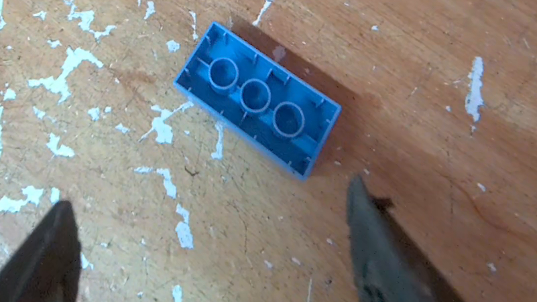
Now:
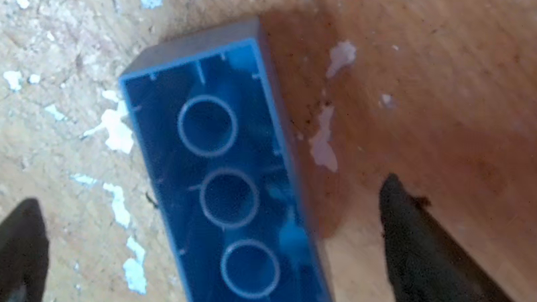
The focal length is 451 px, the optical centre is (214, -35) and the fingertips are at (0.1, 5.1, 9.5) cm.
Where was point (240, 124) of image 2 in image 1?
[239, 69]
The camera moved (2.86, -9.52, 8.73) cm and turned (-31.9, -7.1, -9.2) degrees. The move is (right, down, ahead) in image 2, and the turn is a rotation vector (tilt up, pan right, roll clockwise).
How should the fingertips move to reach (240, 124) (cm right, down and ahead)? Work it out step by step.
Same point in image 1: (239, 69)
Lens distortion: small
Corrected for the turn = (239, 69) rotated by (31.9, 7.1, 9.2) degrees = (302, -181)
Parallax in y = -181 − 124 = -305 px
Pixels from centre = -181 − (-35) = -146 px
Depth = (focal length × move down − pixels from centre × move ahead) ÷ parallax = (451 × (-9.52) − (-146) × 8.73) ÷ (-305) = (-4293.52 − (-1274.58)) ÷ (-305) = -3018.94 ÷ (-305) = 9.9 cm
Right of the camera ≈ 0.6 cm
Down from the camera ≈ 3.3 cm
From the fingertips = (right, down, depth) − fingertips = (0.6, 3.3, 9.9) − (0.1, 5.1, 9.5) = (0.5, -1.8, 0.4) cm
Between the fingers? maybe
